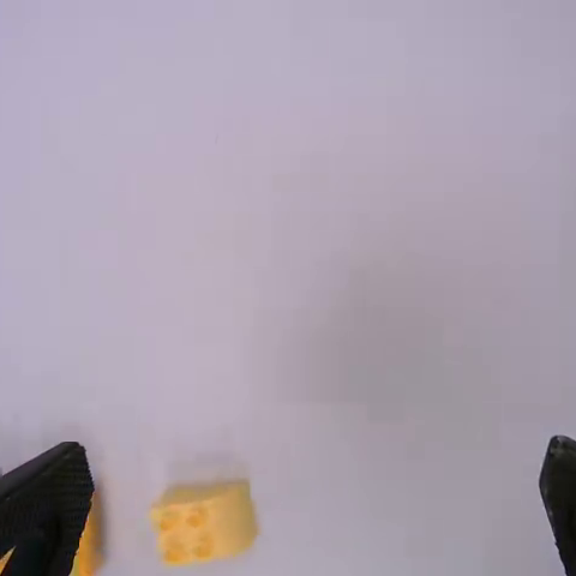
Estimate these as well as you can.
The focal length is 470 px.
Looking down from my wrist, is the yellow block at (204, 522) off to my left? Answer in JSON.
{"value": true}
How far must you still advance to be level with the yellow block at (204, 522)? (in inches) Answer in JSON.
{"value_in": 3.7}
